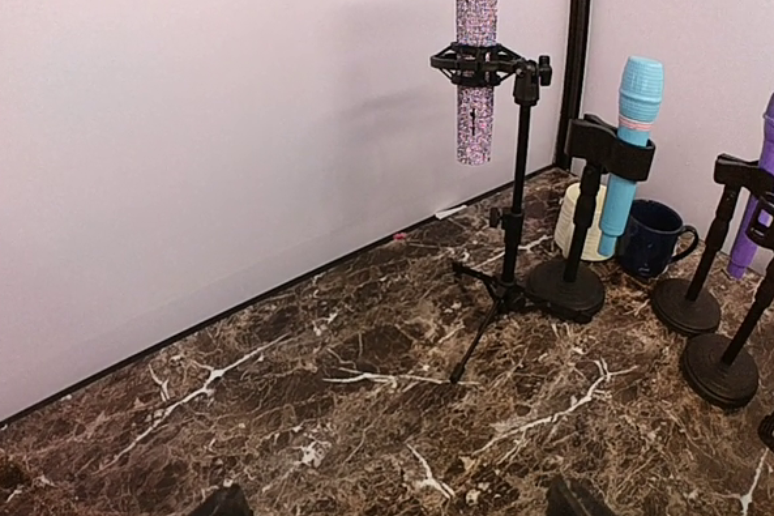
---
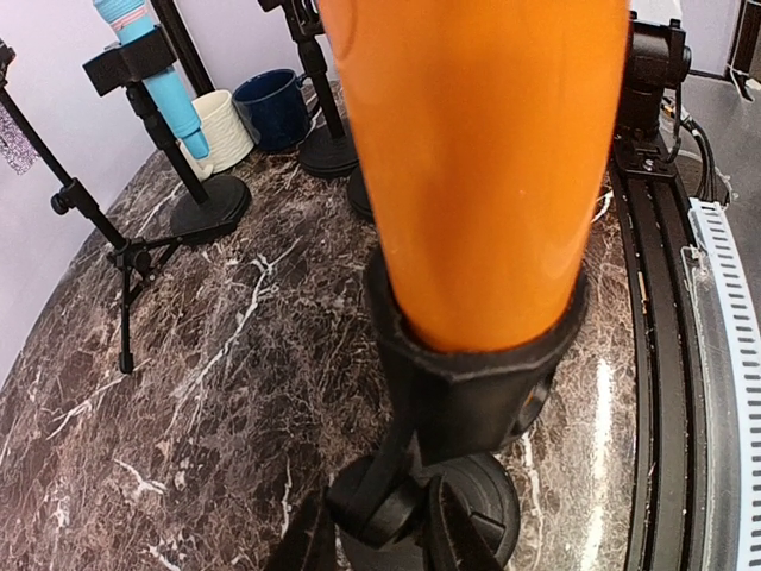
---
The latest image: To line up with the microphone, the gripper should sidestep left.
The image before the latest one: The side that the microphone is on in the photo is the right.
